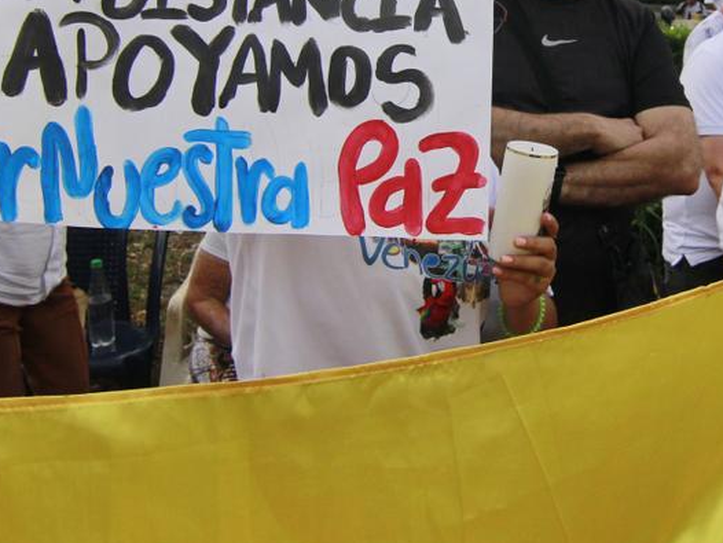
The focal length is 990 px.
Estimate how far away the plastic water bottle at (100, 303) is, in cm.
387.7
